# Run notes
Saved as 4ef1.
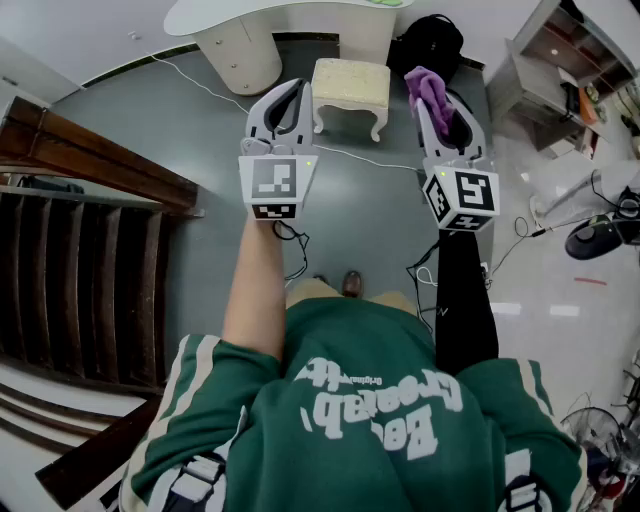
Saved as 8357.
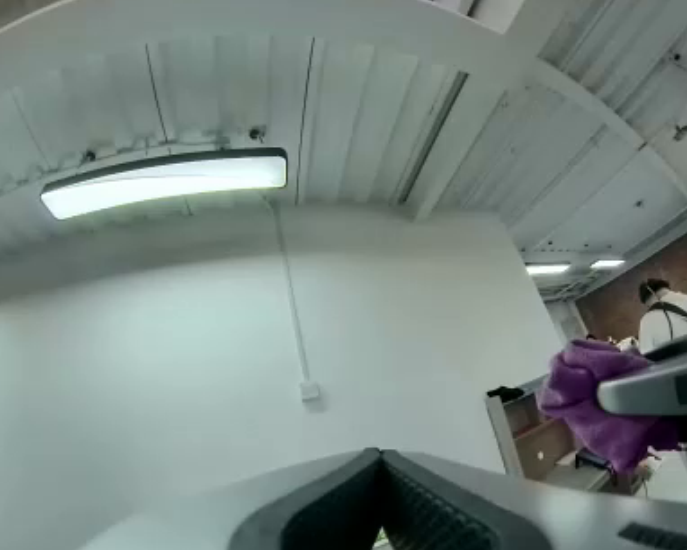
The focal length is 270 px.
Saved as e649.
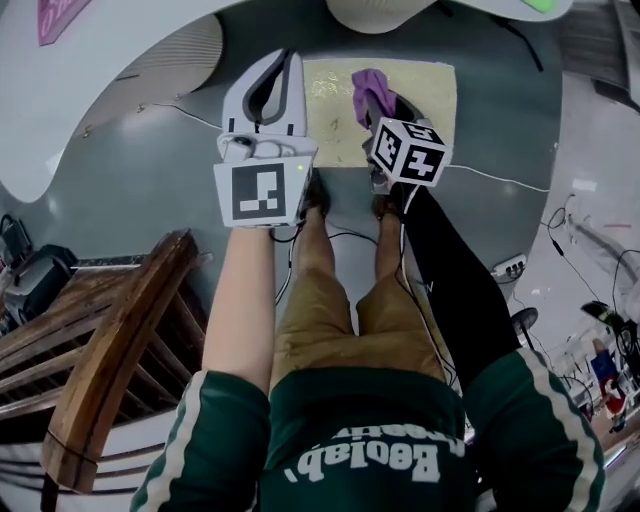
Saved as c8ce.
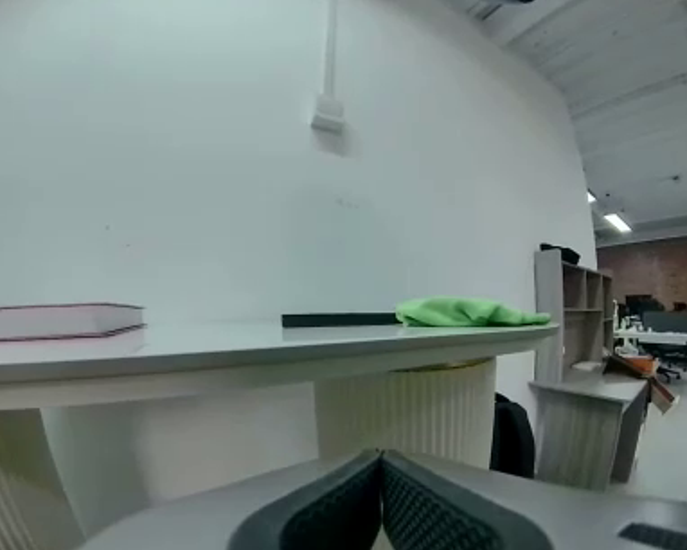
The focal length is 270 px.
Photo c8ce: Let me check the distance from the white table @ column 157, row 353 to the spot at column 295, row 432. 0.59 m.
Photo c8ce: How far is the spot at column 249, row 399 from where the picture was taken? 0.57 m.
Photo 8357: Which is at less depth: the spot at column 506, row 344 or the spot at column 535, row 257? The spot at column 506, row 344.
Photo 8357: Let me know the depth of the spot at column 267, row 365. 1.24 m.
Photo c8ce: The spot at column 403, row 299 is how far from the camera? 0.75 m.
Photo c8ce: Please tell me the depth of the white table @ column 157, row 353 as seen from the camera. 0.12 m.
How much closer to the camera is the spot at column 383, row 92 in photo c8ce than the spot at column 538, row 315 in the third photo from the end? 0.91 m.
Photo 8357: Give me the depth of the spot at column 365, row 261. 1.66 m.
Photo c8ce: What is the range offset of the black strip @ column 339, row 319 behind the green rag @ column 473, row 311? 0.07 m.
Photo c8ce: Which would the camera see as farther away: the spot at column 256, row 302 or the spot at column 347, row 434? The spot at column 256, row 302.
